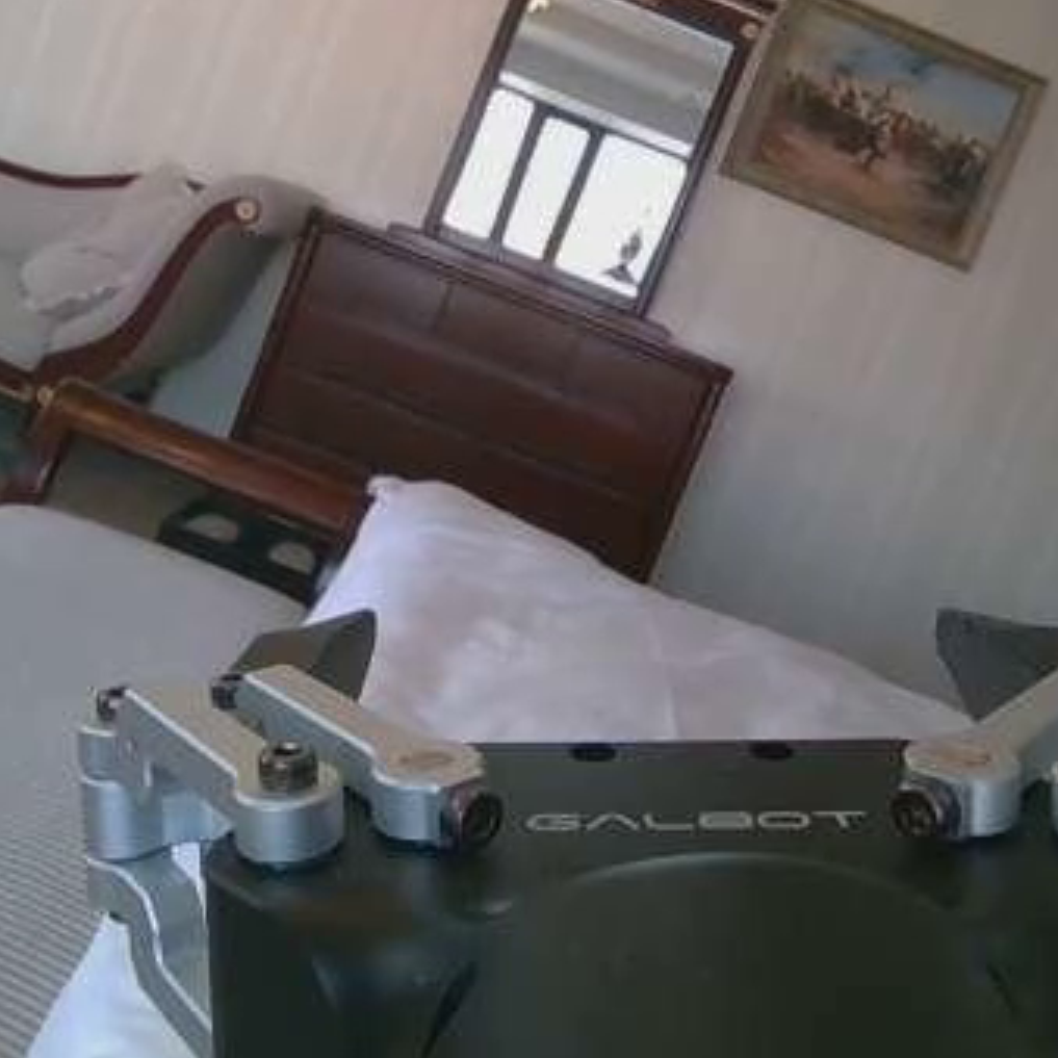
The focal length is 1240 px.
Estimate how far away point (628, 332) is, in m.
3.169
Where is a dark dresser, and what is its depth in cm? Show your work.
Location: (416, 360)
Edges: (274, 315), (690, 469)
Size in pixels = √((690 - 274)² + (469 - 315)²) = 444 px
Real size ≈ 113.5 cm
Depth = focal length · real size / size in pixels = 1240 · 113.5 / 444 = 317.0 cm
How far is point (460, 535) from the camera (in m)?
1.521
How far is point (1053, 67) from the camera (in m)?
3.607
